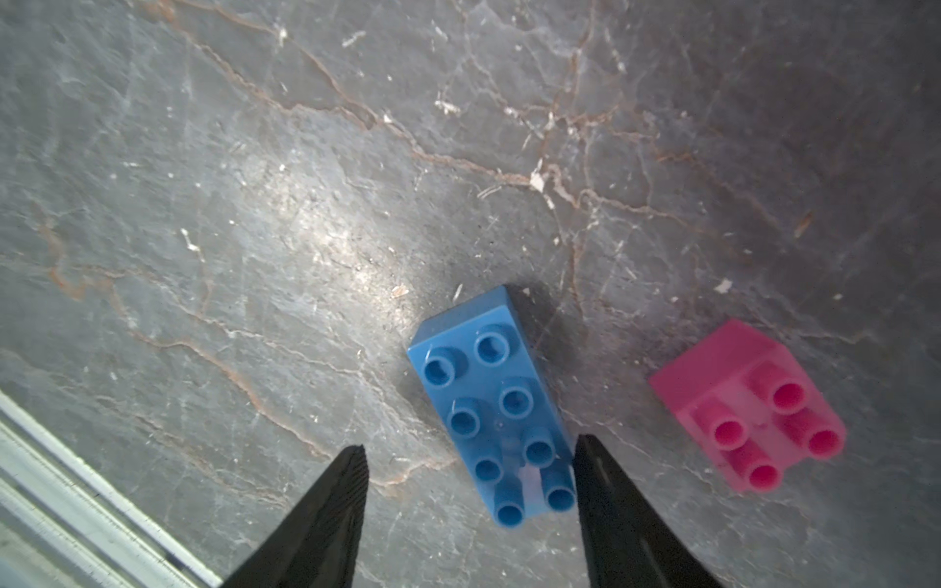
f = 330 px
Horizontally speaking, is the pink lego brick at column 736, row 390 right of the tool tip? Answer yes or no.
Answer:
Yes.
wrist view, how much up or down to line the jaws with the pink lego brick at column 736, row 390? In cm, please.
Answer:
2.5 cm up.
